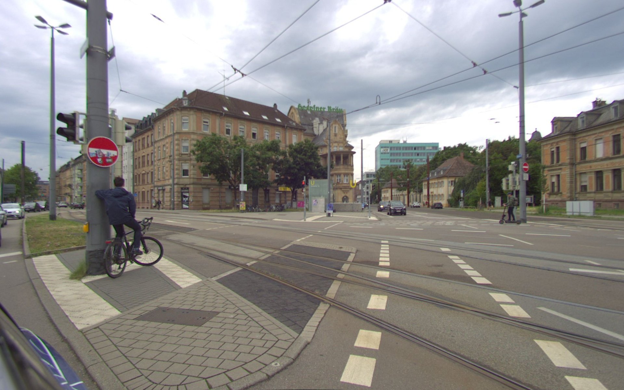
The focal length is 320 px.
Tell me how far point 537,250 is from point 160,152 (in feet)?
183

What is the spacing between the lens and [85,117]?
267 inches

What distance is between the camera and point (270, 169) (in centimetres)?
5244

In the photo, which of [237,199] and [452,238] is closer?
[452,238]

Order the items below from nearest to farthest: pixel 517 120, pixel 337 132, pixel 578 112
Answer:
1. pixel 517 120
2. pixel 578 112
3. pixel 337 132

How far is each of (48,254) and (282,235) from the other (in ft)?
26.3

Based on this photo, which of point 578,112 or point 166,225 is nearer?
point 166,225

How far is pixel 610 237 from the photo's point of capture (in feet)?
39.0

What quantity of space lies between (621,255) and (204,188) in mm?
48918

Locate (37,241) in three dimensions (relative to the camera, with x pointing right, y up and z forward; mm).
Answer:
(-8975, -1529, 10788)

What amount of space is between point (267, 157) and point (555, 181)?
142 ft

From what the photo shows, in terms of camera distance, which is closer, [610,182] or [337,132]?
[610,182]

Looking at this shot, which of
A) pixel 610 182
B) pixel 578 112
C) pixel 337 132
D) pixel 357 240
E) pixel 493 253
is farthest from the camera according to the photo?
pixel 337 132

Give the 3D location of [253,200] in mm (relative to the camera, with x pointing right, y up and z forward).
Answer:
(-9495, -1176, 57096)

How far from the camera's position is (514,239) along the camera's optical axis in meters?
11.6

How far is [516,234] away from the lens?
13.3 meters

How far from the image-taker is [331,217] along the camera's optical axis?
99.3 ft

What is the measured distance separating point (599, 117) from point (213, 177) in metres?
55.1

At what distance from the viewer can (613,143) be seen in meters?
39.9

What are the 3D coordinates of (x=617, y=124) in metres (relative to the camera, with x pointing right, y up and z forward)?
(37.51, 8.16, 39.27)

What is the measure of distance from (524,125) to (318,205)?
23712 millimetres

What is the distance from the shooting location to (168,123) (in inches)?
2034

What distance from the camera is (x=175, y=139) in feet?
163
